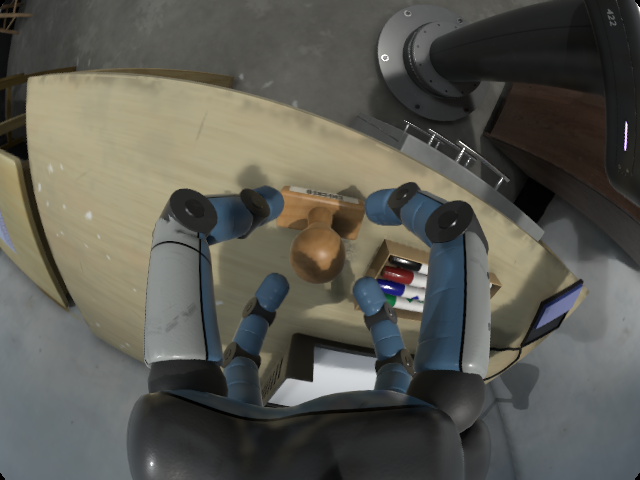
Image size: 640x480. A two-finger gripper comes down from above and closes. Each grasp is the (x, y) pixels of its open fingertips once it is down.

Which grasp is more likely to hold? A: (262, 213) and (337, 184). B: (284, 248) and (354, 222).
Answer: B

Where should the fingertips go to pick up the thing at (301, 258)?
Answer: [[275, 234], [361, 239]]

